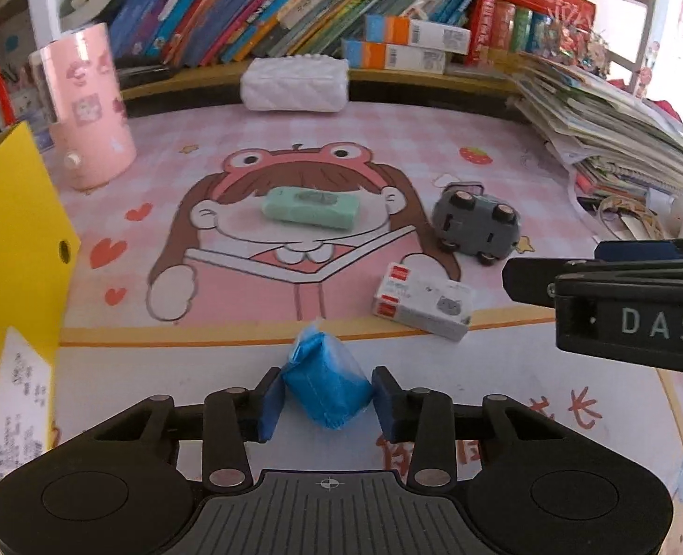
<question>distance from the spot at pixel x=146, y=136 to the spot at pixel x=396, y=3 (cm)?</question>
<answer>Looks like 39.0 centimeters.</answer>
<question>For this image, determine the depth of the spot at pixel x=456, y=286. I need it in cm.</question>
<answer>The spot at pixel x=456, y=286 sits about 19.4 centimeters away.</answer>
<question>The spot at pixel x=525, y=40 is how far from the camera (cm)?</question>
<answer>Roughly 45.7 centimeters.</answer>
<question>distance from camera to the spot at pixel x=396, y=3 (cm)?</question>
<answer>Depth: 38.8 centimeters.</answer>
